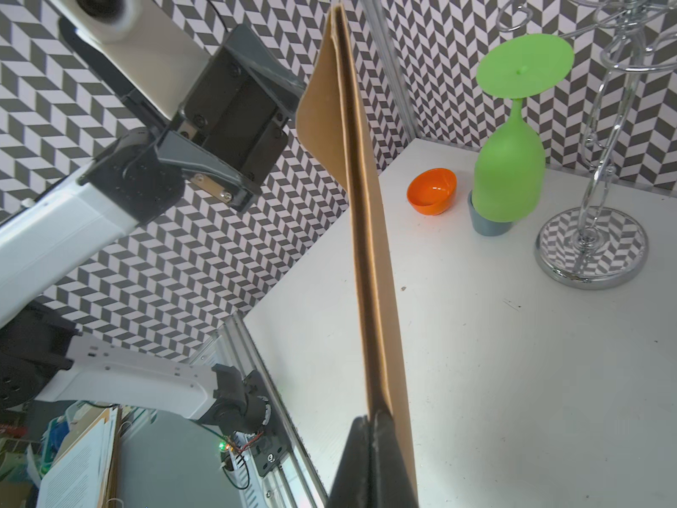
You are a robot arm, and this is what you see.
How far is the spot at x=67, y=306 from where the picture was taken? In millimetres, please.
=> approx. 550 mm
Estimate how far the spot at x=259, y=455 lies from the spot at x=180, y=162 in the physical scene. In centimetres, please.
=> approx. 50 cm
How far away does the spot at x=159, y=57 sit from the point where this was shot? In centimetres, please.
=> approx. 19 cm
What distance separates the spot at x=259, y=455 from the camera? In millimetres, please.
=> approx. 493 mm
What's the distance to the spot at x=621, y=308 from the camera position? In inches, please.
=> approx. 15 in
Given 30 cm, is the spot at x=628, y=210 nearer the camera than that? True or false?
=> false
